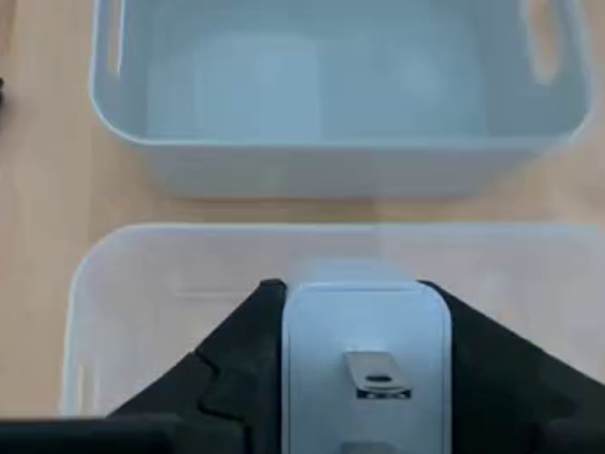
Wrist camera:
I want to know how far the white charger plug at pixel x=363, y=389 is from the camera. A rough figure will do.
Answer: The white charger plug at pixel x=363, y=389 sits about 8 centimeters away.
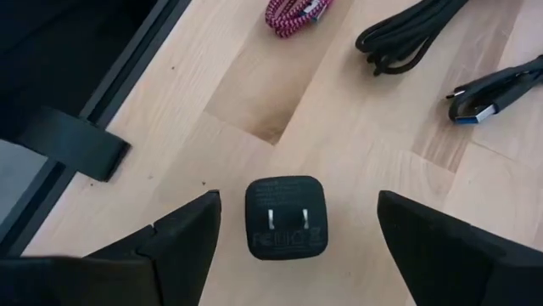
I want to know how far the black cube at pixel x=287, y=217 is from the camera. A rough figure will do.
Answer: The black cube at pixel x=287, y=217 sits about 10 centimeters away.
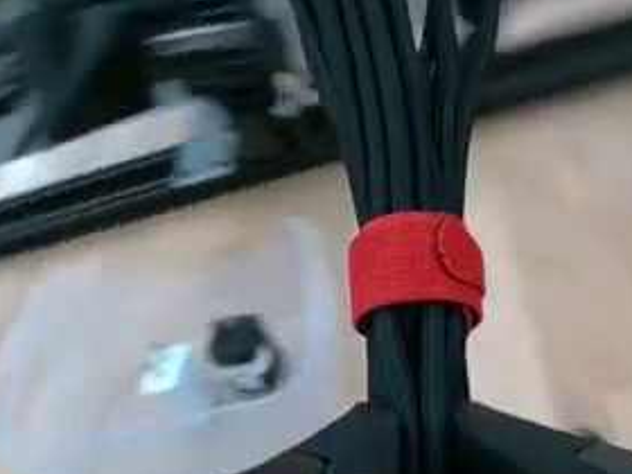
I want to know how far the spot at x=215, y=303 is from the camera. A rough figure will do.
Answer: The spot at x=215, y=303 sits about 56 centimeters away.
